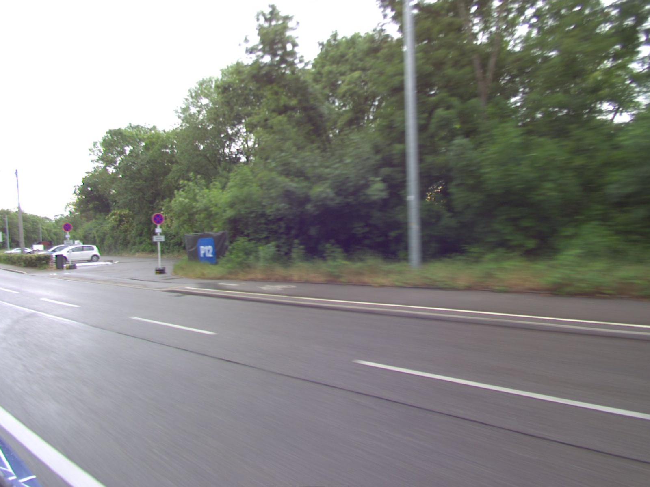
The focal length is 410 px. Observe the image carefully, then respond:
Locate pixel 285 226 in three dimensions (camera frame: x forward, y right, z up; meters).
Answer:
(16.96, -1.65, 0.69)

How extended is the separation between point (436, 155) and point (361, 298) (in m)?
5.82

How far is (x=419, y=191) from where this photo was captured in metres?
12.4

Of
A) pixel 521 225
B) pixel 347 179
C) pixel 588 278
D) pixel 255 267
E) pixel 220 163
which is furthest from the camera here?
pixel 220 163

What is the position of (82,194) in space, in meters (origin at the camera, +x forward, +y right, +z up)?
(72.02, -43.71, 8.62)

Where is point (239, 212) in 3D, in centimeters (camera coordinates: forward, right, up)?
(1924, -407, 142)

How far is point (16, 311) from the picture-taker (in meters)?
10.3

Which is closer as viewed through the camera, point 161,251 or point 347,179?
point 347,179

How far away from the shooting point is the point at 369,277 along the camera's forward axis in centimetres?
1257

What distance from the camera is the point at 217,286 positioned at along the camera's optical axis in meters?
16.9

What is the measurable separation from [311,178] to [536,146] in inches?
307

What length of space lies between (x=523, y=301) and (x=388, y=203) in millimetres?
7471

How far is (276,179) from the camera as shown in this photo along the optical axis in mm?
13948

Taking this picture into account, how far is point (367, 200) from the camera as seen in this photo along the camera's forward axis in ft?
46.2

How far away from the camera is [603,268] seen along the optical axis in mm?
9146

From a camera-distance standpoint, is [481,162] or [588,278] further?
[481,162]

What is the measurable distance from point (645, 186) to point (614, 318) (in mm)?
4736

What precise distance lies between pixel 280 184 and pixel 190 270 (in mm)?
7864

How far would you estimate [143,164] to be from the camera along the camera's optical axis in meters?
48.8

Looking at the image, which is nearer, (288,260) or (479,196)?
(479,196)

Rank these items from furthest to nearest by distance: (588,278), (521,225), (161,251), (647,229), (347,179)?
(161,251) > (347,179) > (521,225) > (647,229) > (588,278)

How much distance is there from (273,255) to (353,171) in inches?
172

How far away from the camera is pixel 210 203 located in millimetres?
21315
